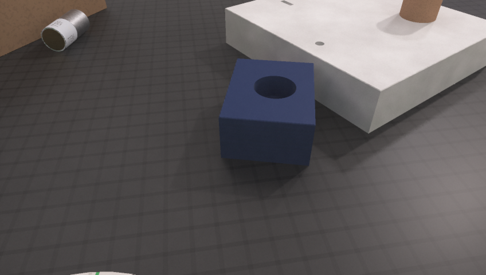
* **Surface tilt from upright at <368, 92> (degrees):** 0 deg
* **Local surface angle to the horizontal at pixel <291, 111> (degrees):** 0 deg
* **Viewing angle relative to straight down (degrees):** 50 deg
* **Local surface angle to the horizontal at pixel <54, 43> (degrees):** 90 deg
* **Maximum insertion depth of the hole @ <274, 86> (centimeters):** 1.7 centimeters
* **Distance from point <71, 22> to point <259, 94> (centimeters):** 24.6 centimeters
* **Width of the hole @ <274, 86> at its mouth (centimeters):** 3.0 centimeters
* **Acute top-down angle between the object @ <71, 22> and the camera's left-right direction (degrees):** 81 deg
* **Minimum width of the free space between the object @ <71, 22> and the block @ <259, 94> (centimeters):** 19.1 centimeters
